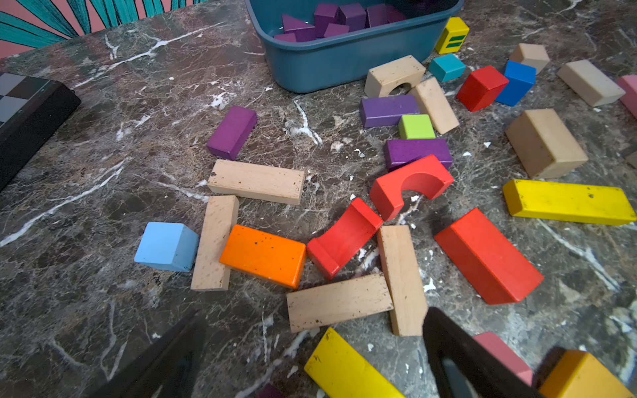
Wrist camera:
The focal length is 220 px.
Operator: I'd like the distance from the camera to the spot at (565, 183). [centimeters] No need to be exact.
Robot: It's roughly 20cm from the lens.
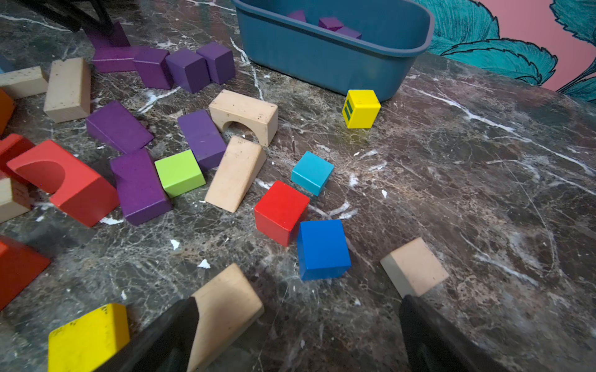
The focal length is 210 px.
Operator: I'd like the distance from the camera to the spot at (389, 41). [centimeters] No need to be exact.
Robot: It's roughly 33cm from the lens.
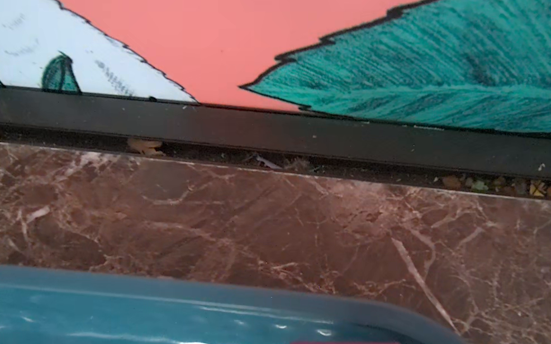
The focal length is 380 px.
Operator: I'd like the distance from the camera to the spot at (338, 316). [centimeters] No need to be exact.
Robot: It's roughly 9cm from the lens.
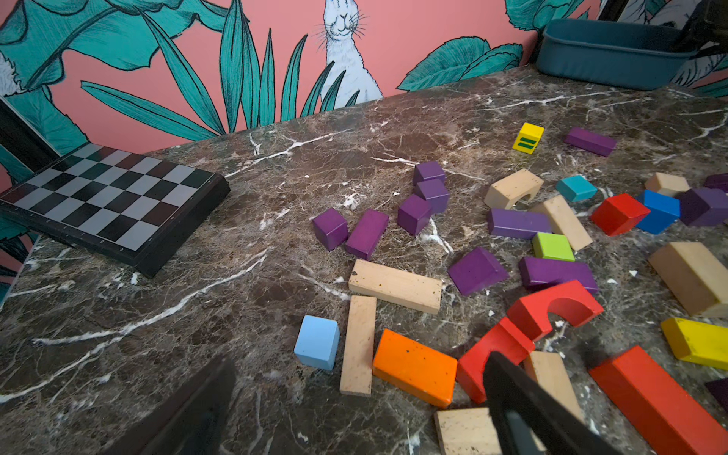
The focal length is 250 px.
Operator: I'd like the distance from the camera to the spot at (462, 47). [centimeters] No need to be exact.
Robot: It's roughly 56cm from the lens.
